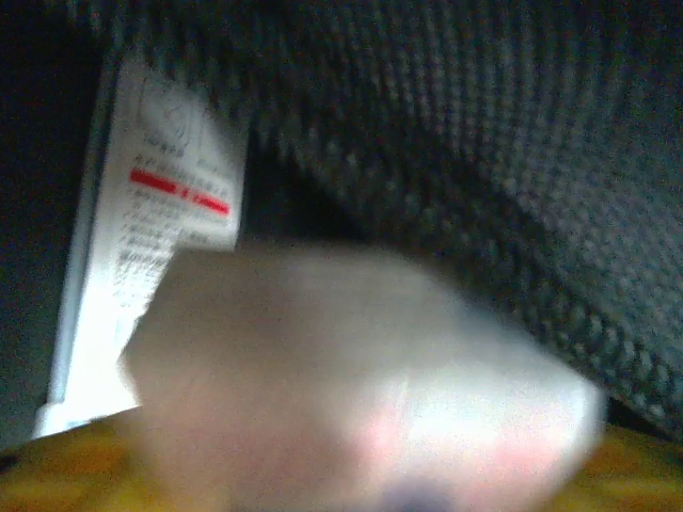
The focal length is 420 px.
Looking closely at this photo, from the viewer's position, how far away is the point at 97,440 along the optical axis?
2.79 inches

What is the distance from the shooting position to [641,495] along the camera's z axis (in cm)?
5.9

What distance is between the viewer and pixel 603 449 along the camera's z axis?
2.80 inches

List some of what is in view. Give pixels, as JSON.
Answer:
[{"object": "white label", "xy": [161, 213]}]

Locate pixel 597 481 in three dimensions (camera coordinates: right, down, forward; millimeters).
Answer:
(37, 32, 60)

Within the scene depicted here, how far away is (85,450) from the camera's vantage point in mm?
69

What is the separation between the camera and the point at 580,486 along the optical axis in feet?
0.199

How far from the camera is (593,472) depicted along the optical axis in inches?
2.50

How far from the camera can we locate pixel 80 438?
7.1 centimetres

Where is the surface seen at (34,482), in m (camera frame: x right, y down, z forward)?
(-0.043, 0.032, 0.059)

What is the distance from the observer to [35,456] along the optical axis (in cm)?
6.5
